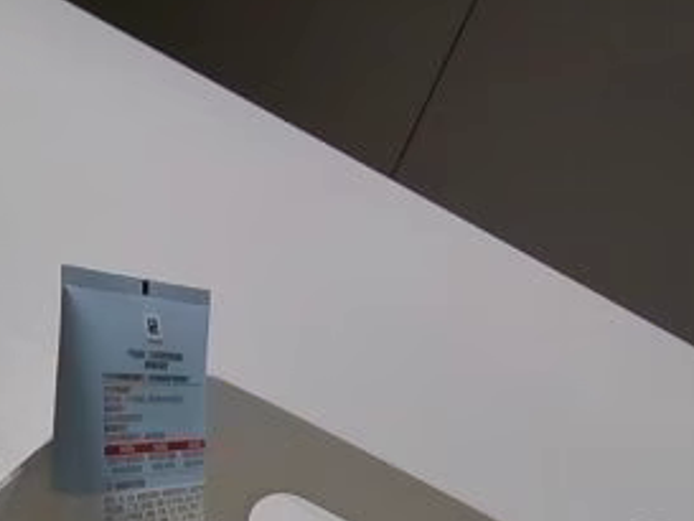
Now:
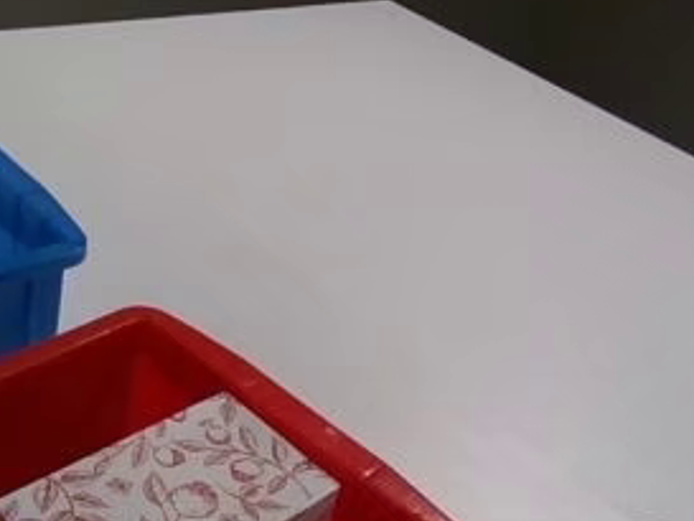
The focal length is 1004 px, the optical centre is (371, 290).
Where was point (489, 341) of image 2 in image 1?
out of view
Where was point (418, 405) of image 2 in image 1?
out of view
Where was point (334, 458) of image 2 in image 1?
out of view
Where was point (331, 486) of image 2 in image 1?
out of view
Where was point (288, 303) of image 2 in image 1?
out of view
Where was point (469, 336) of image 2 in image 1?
out of view
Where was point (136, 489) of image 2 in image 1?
out of view
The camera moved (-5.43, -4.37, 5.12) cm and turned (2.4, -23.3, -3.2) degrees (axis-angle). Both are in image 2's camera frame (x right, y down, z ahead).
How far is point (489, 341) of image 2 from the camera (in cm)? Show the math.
In image 1: out of view, so can't triangulate
Depth by eye ≈ 60.2 cm
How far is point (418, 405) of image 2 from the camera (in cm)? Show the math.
In image 1: out of view, so can't triangulate
Depth by eye ≈ 54.1 cm
